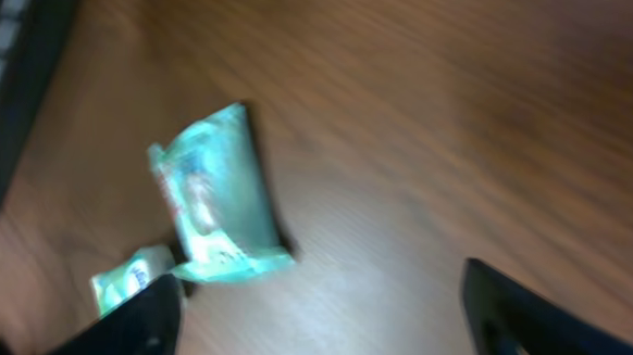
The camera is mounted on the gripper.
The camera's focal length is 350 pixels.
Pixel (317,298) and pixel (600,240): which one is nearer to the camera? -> Pixel (600,240).
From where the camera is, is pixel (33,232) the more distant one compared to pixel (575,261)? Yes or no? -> Yes.
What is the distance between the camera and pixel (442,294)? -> 0.210 metres.
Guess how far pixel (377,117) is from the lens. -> 0.222 metres.
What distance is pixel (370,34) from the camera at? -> 0.223 metres.
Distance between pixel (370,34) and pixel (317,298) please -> 0.178 metres.
